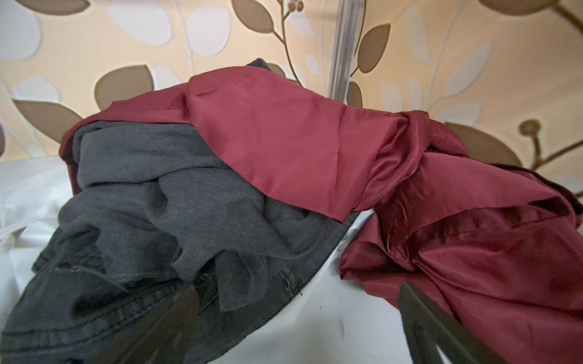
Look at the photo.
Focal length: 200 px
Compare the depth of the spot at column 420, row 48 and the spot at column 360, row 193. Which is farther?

the spot at column 420, row 48

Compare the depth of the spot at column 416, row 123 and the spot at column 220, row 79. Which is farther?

the spot at column 416, row 123

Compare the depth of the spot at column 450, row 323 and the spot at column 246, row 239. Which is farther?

the spot at column 246, row 239

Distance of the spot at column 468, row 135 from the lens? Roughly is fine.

25 cm

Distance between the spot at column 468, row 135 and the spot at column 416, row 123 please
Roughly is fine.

7 cm

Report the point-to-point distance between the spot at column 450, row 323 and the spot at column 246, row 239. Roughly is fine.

11 cm

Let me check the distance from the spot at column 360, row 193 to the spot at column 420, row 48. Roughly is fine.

25 cm

